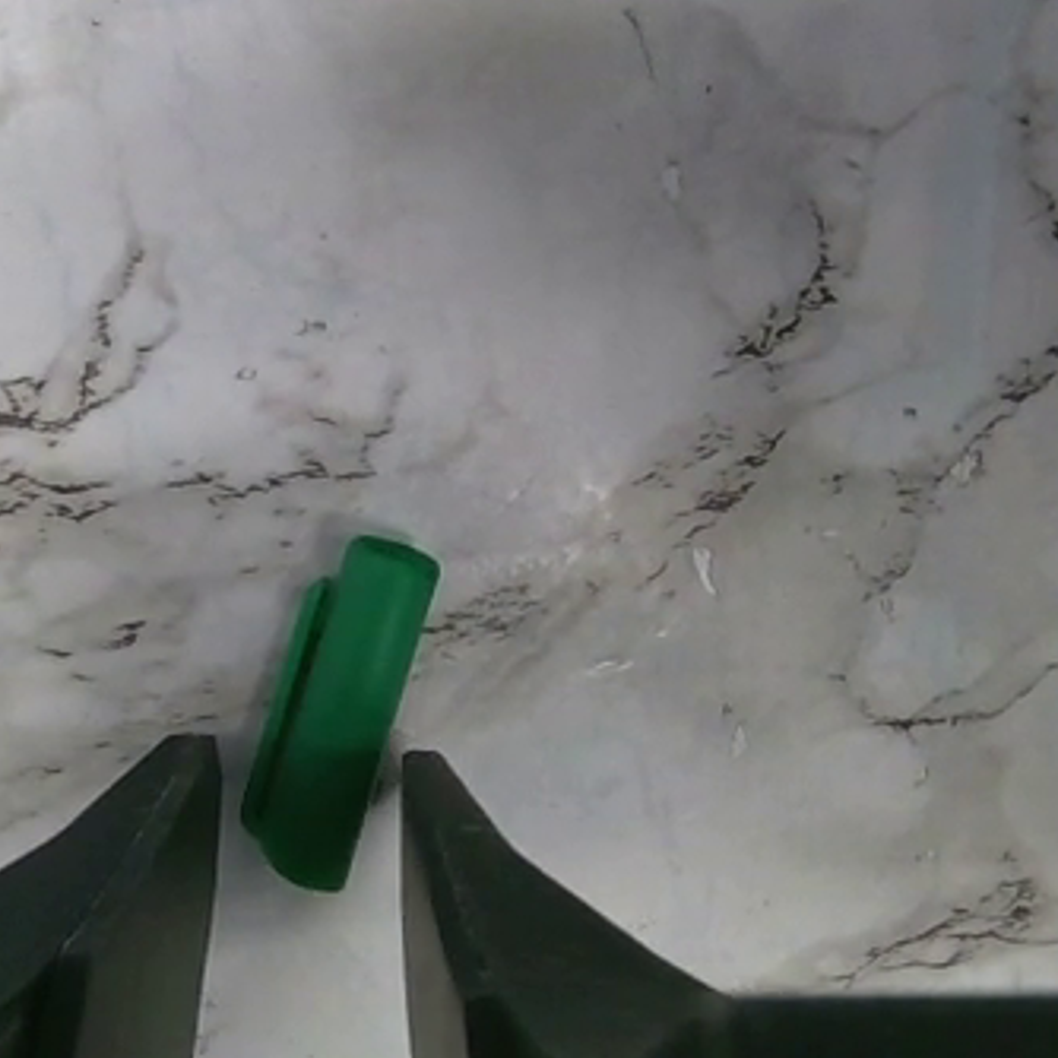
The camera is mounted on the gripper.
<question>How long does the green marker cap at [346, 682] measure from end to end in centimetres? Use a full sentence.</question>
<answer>Lengthwise, the green marker cap at [346, 682] comes in at around 4 centimeters.</answer>
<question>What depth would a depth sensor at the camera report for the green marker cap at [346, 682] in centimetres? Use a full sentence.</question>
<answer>Measured from the camera, the green marker cap at [346, 682] is 15 centimeters away.</answer>
